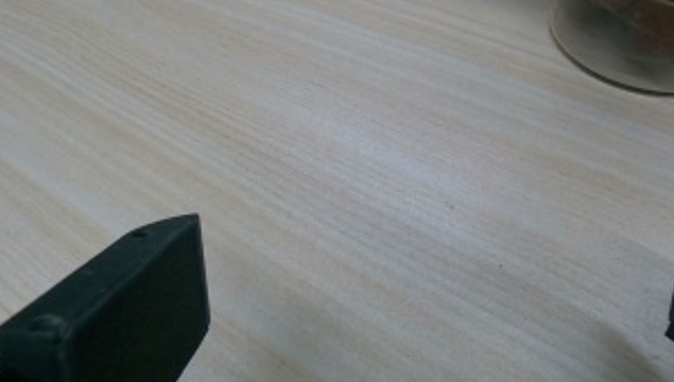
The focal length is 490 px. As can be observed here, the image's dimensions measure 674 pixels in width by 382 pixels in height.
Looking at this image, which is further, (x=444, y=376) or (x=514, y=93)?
(x=514, y=93)

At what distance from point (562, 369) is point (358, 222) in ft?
0.19

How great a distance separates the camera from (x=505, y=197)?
0.12 metres

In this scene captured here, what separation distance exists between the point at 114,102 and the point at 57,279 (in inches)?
2.48

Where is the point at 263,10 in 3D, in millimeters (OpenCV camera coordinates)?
(-26, -67, 186)

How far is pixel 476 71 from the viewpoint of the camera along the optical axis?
0.494 ft

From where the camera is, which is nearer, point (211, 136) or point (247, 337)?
point (247, 337)

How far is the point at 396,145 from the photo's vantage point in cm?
13.9

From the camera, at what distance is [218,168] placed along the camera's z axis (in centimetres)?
14.5

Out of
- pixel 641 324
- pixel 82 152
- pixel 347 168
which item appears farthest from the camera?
pixel 82 152

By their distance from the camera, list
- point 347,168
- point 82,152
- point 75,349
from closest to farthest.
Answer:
1. point 75,349
2. point 347,168
3. point 82,152

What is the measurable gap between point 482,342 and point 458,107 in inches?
2.77

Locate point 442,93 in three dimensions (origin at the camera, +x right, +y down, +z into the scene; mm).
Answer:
(32, -30, 147)

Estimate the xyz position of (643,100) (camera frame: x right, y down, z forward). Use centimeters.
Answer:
(8.9, -2.6, 13.3)

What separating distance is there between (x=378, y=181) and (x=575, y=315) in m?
0.06

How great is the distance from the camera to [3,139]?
16.8 cm

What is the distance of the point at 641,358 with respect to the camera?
0.10 meters

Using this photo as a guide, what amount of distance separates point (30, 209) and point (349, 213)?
0.299 feet

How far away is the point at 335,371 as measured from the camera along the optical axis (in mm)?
106

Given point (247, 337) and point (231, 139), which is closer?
point (247, 337)

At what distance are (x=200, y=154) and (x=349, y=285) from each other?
0.06 metres

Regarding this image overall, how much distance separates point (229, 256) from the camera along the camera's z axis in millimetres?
128

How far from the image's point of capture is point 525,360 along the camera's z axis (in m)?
0.10
